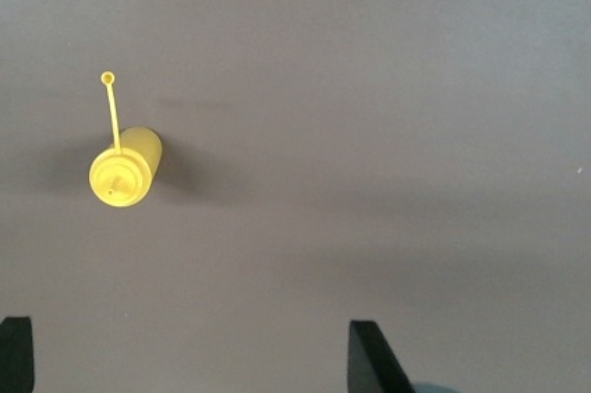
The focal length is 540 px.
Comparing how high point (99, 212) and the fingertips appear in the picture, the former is higher.
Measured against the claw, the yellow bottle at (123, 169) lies left.
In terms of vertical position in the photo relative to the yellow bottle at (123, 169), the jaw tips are further down.
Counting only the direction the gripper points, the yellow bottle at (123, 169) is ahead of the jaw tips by 24.5 centimeters.
